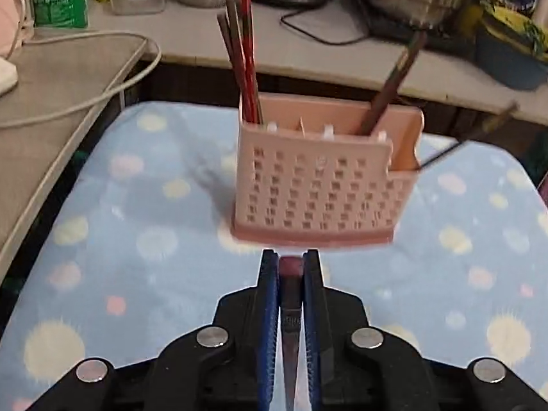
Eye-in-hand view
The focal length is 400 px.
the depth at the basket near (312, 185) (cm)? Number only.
37.4
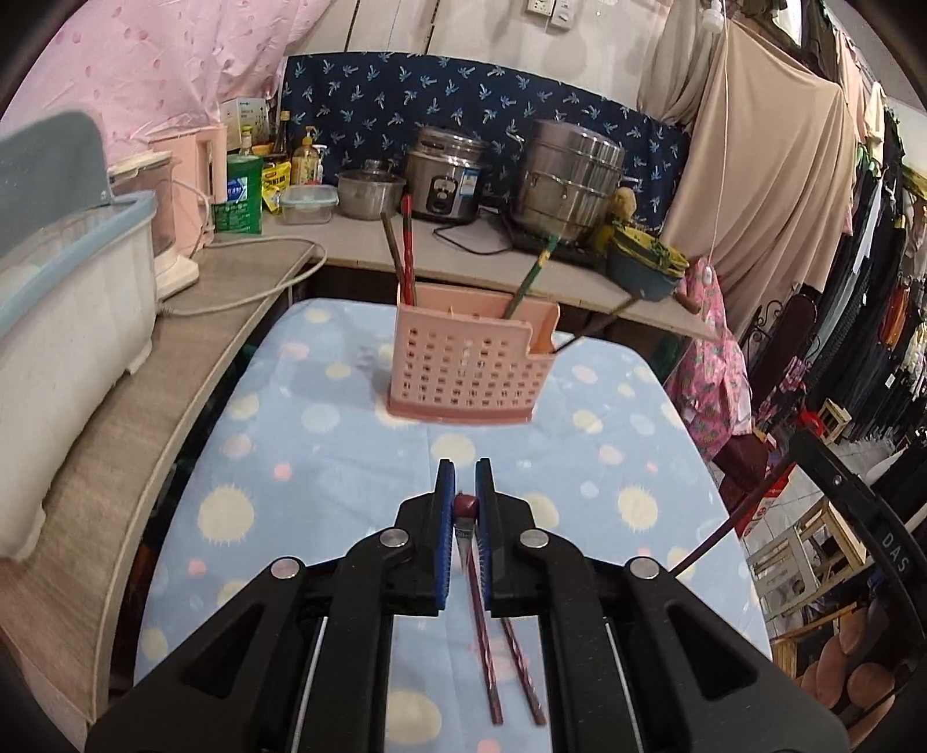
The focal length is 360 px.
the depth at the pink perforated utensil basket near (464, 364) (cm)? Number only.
38.1
